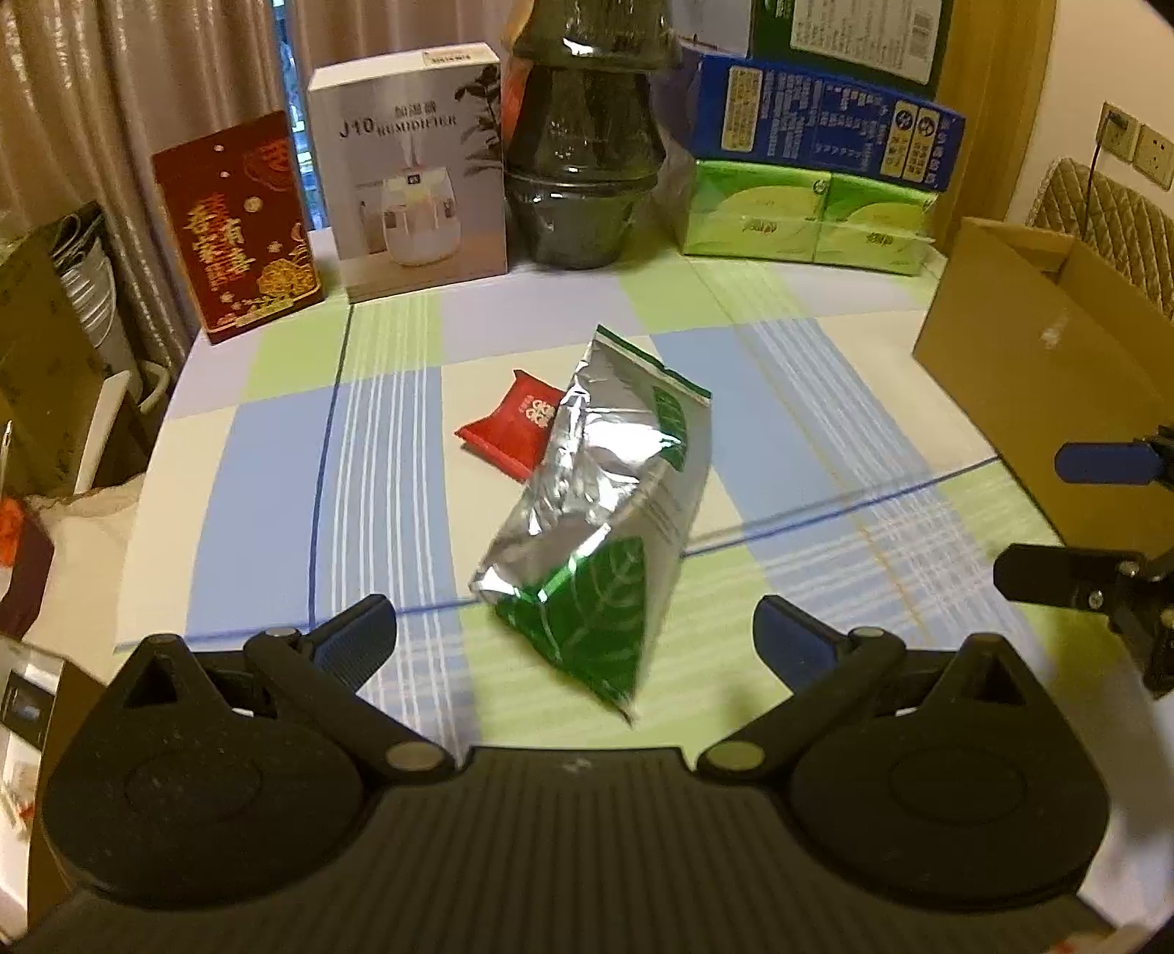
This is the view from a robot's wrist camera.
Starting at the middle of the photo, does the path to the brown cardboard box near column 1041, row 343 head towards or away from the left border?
away from
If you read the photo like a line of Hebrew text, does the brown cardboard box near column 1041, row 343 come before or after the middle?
before
